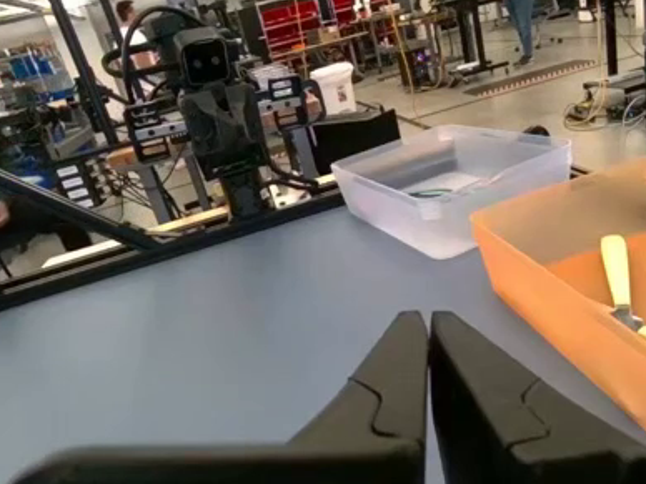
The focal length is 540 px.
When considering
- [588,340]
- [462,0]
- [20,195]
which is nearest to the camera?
[588,340]

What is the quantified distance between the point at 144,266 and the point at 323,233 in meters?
0.249

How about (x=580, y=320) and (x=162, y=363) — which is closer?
(x=580, y=320)

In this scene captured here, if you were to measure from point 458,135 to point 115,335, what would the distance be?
494mm

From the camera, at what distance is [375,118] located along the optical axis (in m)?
2.666

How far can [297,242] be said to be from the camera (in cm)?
66.7

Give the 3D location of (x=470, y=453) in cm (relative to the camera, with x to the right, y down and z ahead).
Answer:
(2.1, 3.0, 7.3)

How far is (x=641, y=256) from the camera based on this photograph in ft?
1.374

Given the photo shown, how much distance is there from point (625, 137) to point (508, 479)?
12.058ft

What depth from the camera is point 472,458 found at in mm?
72

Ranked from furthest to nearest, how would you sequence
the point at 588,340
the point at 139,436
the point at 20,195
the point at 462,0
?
the point at 462,0, the point at 20,195, the point at 139,436, the point at 588,340

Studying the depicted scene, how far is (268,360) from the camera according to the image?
17.29 inches

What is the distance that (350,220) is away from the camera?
2.268ft

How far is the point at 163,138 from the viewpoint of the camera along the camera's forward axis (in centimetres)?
55.8

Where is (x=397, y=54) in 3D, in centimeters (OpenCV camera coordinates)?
(62.0, -155.4, 448.9)

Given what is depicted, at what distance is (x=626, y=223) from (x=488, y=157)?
269 mm

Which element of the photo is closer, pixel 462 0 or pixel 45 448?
pixel 45 448

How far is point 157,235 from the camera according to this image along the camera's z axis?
75.5cm

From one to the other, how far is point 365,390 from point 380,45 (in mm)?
4635

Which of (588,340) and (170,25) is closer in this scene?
(588,340)

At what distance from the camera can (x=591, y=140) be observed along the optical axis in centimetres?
327.6

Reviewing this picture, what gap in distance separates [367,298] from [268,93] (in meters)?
0.246

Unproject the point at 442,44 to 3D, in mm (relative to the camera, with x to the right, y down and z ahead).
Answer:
(1018, -1683, 4581)
